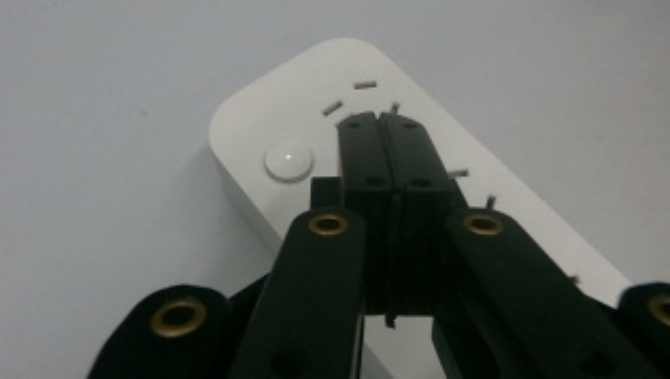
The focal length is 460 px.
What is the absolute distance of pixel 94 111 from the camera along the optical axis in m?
0.188

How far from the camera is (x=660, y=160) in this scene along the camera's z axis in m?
0.180

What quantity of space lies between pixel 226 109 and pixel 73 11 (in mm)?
117

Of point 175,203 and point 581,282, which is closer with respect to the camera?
point 581,282

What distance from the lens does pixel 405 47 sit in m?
0.203

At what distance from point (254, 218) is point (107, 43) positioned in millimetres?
116

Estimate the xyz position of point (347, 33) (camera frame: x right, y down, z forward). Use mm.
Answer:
(6, -71, 207)

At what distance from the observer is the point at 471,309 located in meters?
0.064

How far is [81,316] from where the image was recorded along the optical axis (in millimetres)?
154

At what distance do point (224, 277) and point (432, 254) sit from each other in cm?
9.9

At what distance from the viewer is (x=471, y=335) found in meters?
0.066

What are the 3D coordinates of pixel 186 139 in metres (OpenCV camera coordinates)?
(-0.058, -0.020, 0.182)

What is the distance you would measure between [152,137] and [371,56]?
91 millimetres

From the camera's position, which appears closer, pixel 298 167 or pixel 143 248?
pixel 298 167

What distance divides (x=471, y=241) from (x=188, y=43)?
17.5cm

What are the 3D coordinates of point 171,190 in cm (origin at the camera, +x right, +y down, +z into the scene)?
(-6.1, 0.0, 17.3)

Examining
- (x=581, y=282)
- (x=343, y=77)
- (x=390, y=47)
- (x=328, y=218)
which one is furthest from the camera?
(x=390, y=47)

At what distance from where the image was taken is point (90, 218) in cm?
16.8

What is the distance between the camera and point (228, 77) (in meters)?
0.195

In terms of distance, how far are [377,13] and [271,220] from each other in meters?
0.124

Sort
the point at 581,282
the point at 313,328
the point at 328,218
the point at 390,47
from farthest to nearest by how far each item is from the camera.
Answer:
the point at 390,47 → the point at 581,282 → the point at 328,218 → the point at 313,328

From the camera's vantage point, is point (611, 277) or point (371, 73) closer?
point (611, 277)

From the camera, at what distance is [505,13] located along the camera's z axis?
8.38 inches
